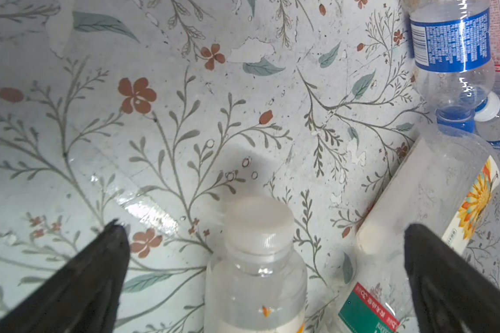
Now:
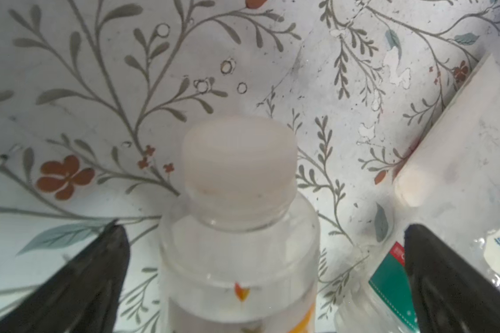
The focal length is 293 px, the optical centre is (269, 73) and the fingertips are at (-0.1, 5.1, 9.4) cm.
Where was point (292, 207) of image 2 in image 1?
[289, 257]
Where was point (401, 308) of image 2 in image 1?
[362, 332]
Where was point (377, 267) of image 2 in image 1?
[344, 303]
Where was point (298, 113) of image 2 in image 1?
[290, 189]
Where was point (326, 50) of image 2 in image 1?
[308, 145]
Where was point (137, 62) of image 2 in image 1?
[194, 164]
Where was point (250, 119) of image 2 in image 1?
[262, 198]
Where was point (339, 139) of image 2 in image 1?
[317, 205]
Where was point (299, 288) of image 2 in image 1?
[293, 314]
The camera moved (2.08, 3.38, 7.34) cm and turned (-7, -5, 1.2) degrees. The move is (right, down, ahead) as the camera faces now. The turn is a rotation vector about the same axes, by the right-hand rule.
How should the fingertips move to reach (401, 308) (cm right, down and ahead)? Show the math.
In image 1: (362, 332)
Lens distortion: small, but non-square pixels can throw off triangulation
Depth: about 15.0 cm
Right of the camera: about 6.8 cm
Down from the camera: about 11.3 cm
From the fingertips = (right, down, depth) - fingertips = (6.8, 11.3, 15.0) - (-0.1, 5.1, 9.4) = (6.9, 6.2, 5.6) cm
Would the fingertips close on that exact spot? no
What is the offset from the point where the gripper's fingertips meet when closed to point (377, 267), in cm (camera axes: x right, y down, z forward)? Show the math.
In image 1: (344, 303)
Lens distortion: small, but non-square pixels can throw off triangulation
Depth: about 16.5 cm
Right of the camera: about 6.1 cm
Down from the camera: about 10.2 cm
From the fingertips = (right, down, depth) - fingertips = (6.1, 10.2, 16.5) - (-0.1, 5.1, 9.4) = (6.2, 5.1, 7.1) cm
Would the fingertips close on that exact spot? no
